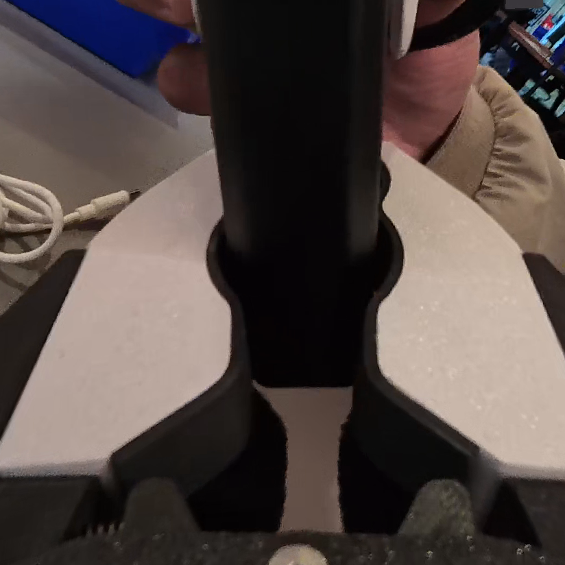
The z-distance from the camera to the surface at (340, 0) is 6.3 cm.
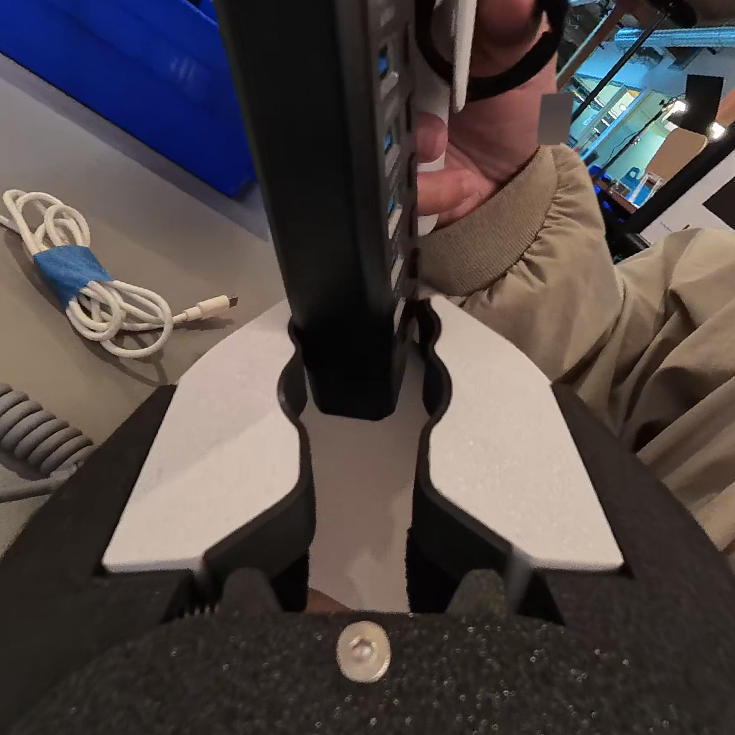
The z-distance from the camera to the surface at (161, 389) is 9.2 cm.
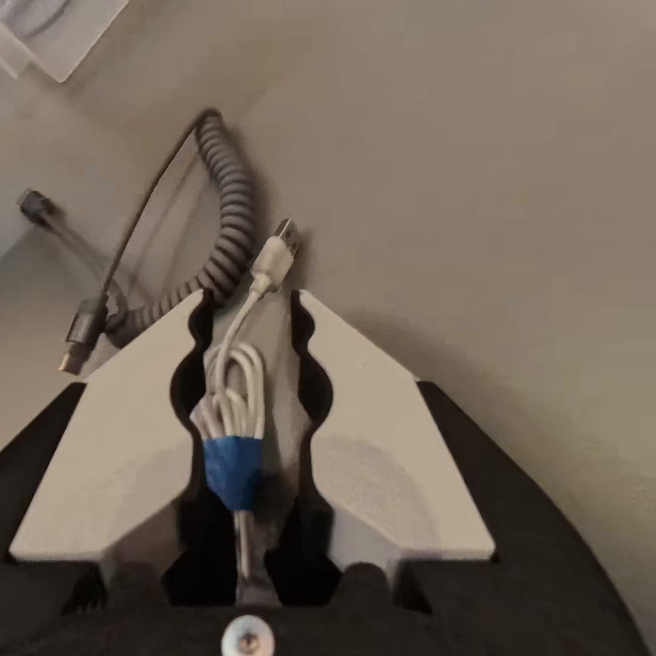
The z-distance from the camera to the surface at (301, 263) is 18.5 cm.
